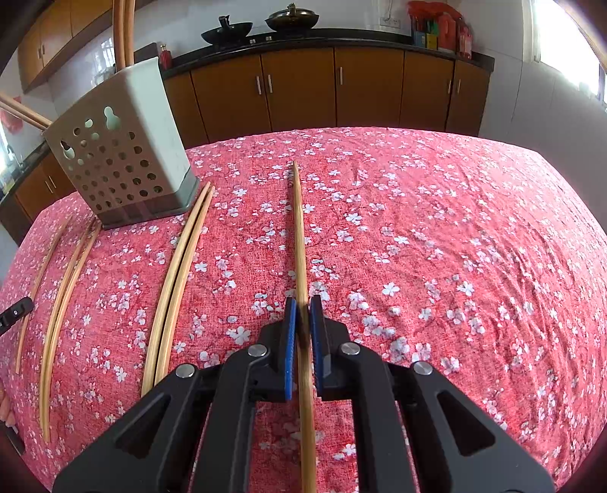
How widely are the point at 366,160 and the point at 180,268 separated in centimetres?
20.9

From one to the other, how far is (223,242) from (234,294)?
48 mm

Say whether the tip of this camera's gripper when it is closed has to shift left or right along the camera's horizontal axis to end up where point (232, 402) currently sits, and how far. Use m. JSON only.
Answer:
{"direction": "left", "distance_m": 0.021}

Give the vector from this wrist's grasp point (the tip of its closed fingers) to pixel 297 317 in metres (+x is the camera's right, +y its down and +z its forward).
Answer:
(-0.004, 0.002, -0.006)

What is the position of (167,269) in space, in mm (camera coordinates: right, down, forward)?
(-104, 17, 159)

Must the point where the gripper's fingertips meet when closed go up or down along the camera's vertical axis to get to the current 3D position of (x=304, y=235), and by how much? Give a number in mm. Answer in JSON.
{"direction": "up", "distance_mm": 45}

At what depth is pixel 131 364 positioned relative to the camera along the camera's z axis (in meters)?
0.109

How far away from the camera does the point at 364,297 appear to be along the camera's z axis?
13.4 cm

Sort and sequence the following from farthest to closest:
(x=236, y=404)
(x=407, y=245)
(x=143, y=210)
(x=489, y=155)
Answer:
1. (x=489, y=155)
2. (x=143, y=210)
3. (x=407, y=245)
4. (x=236, y=404)

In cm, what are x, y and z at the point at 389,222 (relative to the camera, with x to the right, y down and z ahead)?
(6.8, -1.9, 17.4)

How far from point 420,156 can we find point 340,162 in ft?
0.336

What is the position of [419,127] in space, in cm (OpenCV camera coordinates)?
(77.2, -79.0, 127.1)

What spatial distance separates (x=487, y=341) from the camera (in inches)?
4.02

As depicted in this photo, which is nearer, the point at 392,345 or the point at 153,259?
the point at 392,345

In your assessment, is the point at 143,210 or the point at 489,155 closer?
the point at 143,210

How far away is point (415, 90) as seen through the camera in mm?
1068

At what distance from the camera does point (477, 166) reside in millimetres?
232

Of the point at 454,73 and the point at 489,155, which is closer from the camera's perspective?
the point at 489,155

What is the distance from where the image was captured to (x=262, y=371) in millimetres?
72

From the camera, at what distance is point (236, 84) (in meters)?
0.986

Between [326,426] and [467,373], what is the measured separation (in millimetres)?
83

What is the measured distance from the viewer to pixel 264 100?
1.085m

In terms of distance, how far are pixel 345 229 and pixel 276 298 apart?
0.073m

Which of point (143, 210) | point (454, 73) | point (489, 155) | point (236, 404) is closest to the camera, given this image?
point (236, 404)

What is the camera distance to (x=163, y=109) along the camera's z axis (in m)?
0.149

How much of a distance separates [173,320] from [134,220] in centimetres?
13.9

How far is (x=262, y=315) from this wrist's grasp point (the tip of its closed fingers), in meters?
0.025
